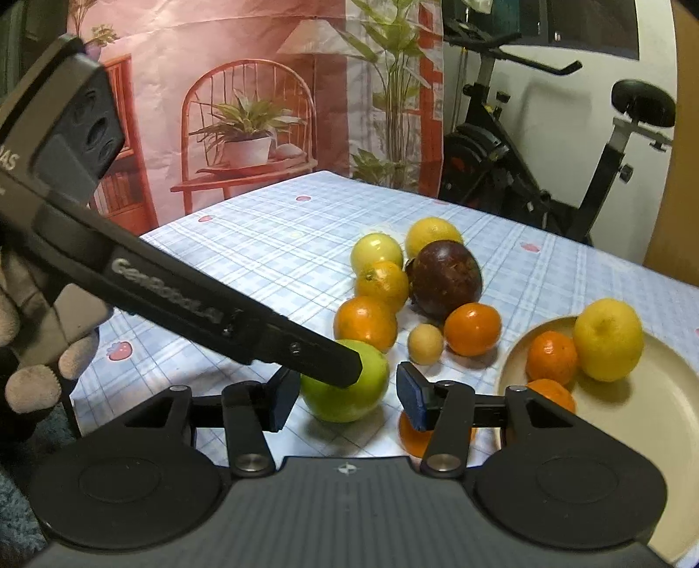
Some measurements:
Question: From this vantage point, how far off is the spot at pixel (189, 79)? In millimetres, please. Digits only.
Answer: 694

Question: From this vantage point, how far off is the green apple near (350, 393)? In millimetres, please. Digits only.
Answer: 144

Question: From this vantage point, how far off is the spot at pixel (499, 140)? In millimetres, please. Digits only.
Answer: 1008

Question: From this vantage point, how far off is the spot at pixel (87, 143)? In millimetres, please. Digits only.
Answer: 107

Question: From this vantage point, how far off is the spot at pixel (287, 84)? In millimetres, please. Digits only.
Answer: 823

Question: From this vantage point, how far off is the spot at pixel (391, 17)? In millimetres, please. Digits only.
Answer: 802

